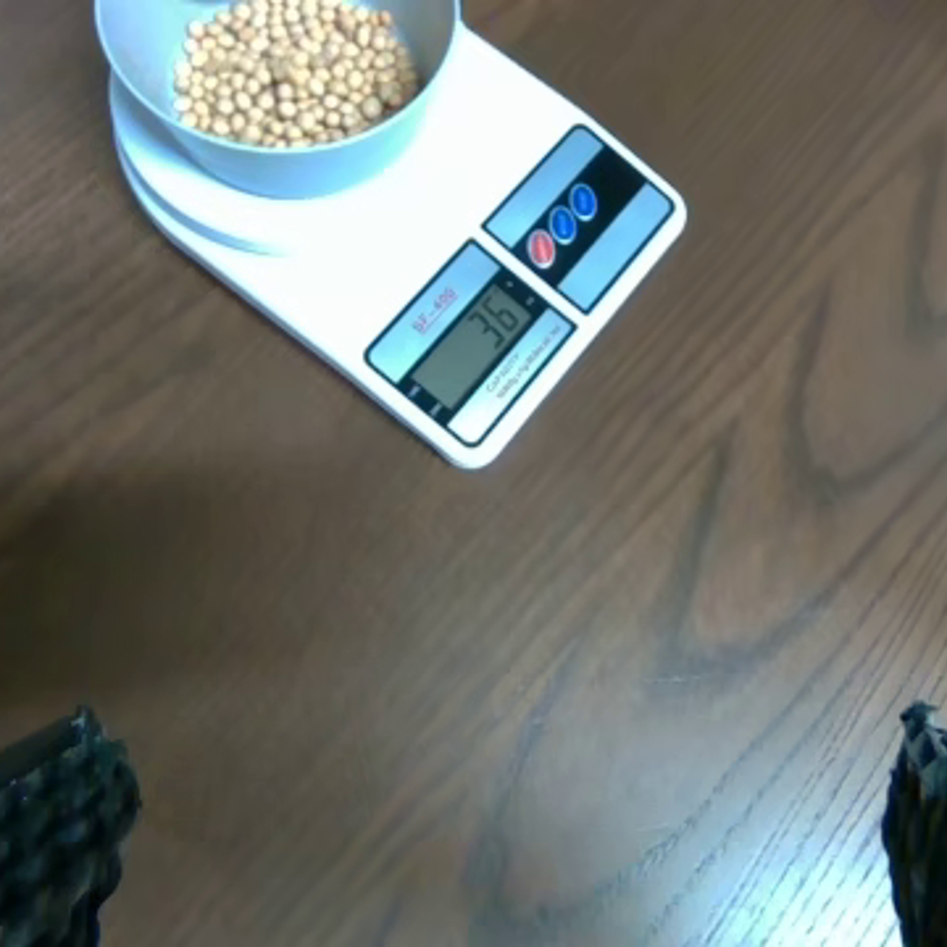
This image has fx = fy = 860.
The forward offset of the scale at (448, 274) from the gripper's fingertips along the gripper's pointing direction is 26.4cm.
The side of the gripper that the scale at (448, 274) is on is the left.
